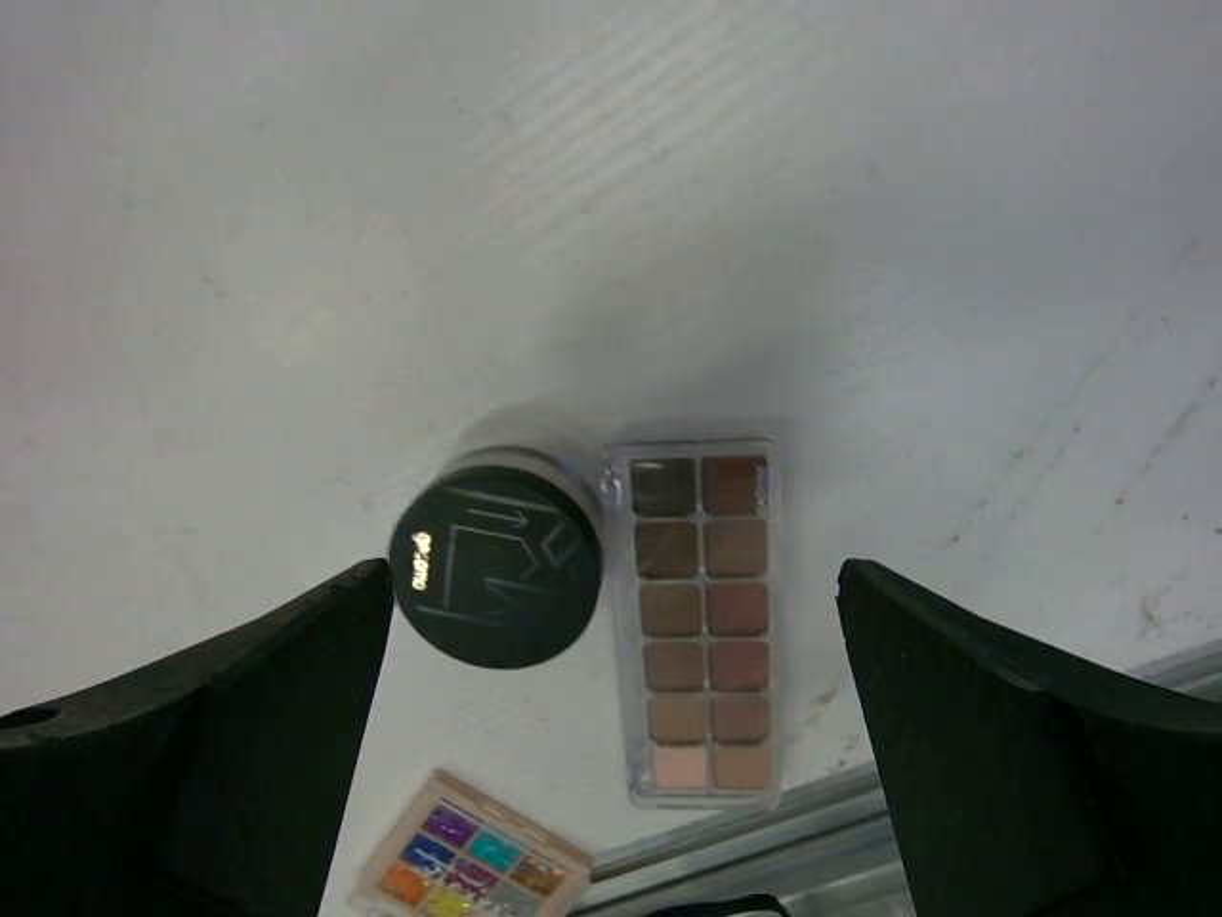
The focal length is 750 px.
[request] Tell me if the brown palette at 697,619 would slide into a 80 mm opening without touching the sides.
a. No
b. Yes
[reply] b.
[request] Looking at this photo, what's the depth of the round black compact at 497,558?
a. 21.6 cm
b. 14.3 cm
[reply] a.
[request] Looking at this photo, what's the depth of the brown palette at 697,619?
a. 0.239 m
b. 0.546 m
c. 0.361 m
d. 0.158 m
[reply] a.
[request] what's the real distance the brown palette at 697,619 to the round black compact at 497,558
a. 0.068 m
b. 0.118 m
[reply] a.
